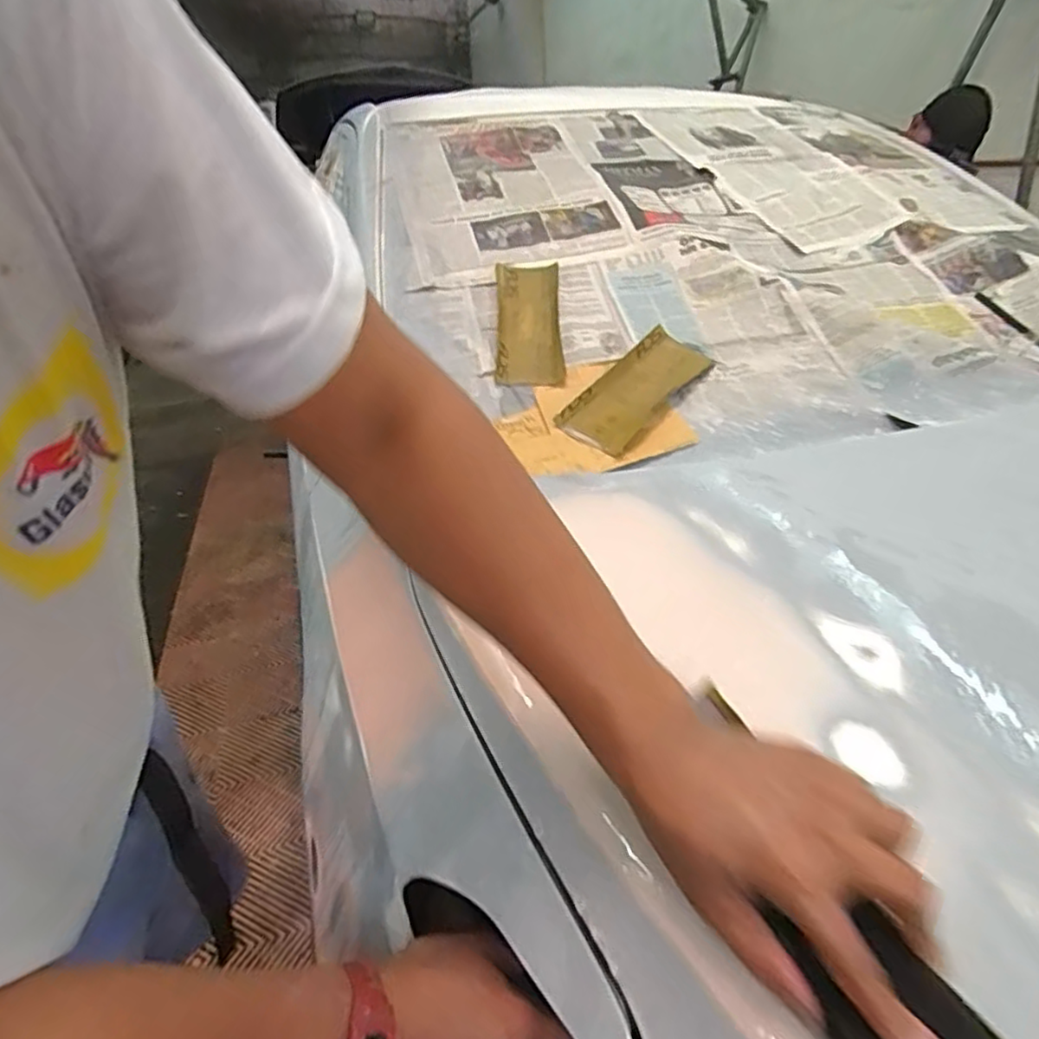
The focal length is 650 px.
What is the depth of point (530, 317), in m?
0.867
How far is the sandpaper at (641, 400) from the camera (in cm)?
80.1
